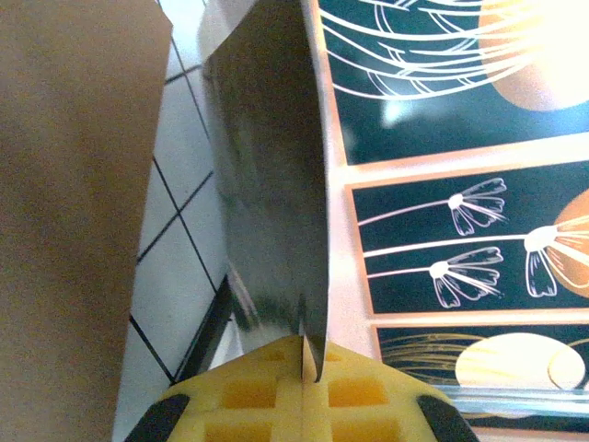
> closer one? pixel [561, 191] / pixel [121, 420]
pixel [121, 420]
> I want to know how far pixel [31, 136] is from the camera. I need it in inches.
7.7 inches
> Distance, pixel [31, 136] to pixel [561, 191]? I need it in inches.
26.1 inches
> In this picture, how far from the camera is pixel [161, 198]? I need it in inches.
11.8 inches
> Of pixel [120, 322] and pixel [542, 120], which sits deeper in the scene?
pixel [542, 120]
